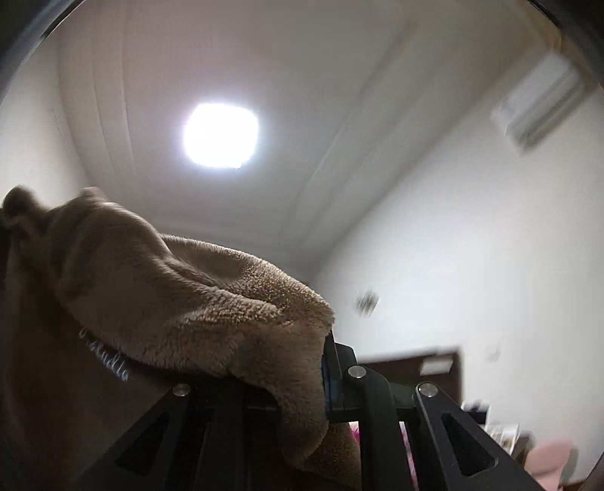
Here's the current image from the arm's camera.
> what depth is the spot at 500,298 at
106.7 centimeters.
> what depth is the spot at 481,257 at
126.4 centimeters.
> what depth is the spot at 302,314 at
8.2 centimeters.
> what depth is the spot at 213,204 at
286.9 centimeters.
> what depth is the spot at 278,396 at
6.2 centimeters.
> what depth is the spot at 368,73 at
135.6 centimeters.
